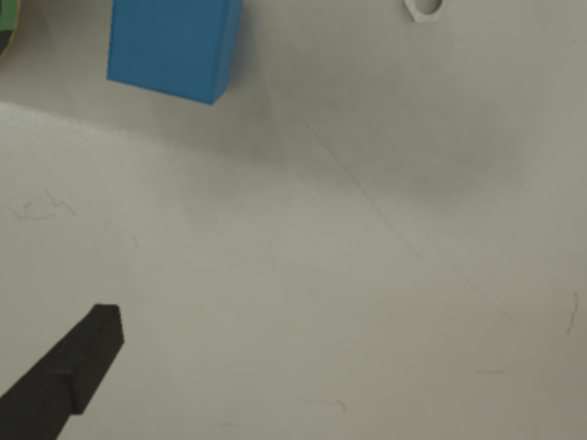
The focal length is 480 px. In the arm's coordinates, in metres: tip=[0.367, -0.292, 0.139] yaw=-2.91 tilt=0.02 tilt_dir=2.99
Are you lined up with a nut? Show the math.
Nut: pixel (439, 6)
Where the gripper would land: (346, 244)
Gap right in the picture ≈ 0.017 m
Gap up in the picture ≈ 0.065 m
Picture right, in the arm's axes = (cos(yaw), sin(yaw)) = (cos(-2.91), sin(-2.91)) = (-0.973, -0.230)
Picture up, in the arm's axes = (-sin(yaw), cos(yaw)) = (0.230, -0.973)
Move = gap right · picture right + gap up · picture up = 0.017 · (-0.973, -0.230) + 0.065 · (0.230, -0.973) = (-0.002, -0.067) m
New position = tip + move = (0.367, -0.292) + (-0.002, -0.067) = (0.365, -0.359) m
Length of the move = √((-0.002)² + (-0.067)²) = 0.067 m
Lined up (within 0.02 m)? 0.067 ≥ 0.02, so no
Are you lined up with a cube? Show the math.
Cube: pixel (172, 35)
Where the gripper would land: (346, 244)
Gap right in the picture ≈ -0.041 m
Gap up in the picture ≈ 0.058 m
Picture right, in the arm's axes = (cos(yaw), sin(yaw)) = (cos(-2.91), sin(-2.91)) = (-0.973, -0.230)
Picture up, in the arm's axes = (-sin(yaw), cos(yaw)) = (0.230, -0.973)
Move = gap right · picture right + gap up · picture up = -0.041 · (-0.973, -0.230) + 0.058 · (0.230, -0.973) = (0.053, -0.047) m
New position = tip + move = (0.367, -0.292) + (0.053, -0.047) = (0.420, -0.339) m
Length of the move = √(0.053² + (-0.047)²) = 0.071 m
Lined up (within 0.02 m)? 0.071 ≥ 0.02, so no
